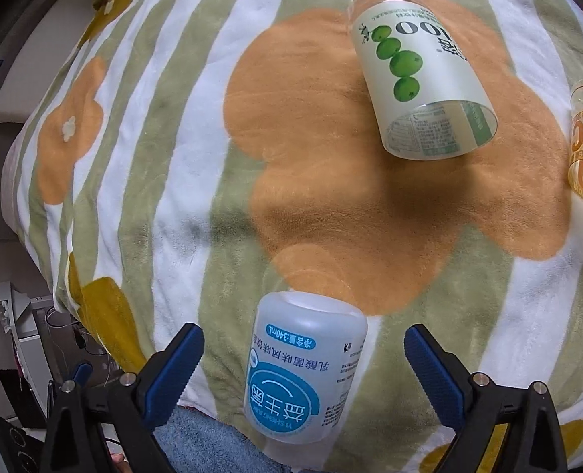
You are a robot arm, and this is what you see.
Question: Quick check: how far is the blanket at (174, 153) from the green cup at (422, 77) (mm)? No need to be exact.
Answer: roughly 197 millimeters

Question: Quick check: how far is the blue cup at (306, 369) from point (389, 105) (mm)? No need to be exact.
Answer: roughly 114 millimeters

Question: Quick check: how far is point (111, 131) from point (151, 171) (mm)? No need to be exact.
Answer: roughly 155 millimeters

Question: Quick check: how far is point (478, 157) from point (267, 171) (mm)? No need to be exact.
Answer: roughly 129 millimeters

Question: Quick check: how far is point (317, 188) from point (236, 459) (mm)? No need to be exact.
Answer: roughly 281 millimeters

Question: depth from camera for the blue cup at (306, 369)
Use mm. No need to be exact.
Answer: Estimated at 89 millimeters.

